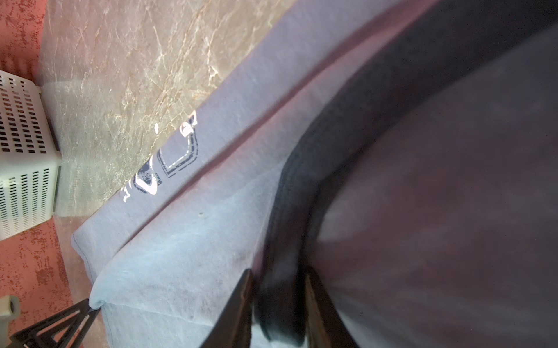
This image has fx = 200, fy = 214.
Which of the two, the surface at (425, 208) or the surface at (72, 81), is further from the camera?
the surface at (72, 81)
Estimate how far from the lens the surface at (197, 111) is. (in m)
0.127 metres
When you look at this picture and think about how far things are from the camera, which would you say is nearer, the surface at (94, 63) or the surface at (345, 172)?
the surface at (345, 172)
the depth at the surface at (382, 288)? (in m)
0.076 metres
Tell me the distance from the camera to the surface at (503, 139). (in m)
0.055 metres
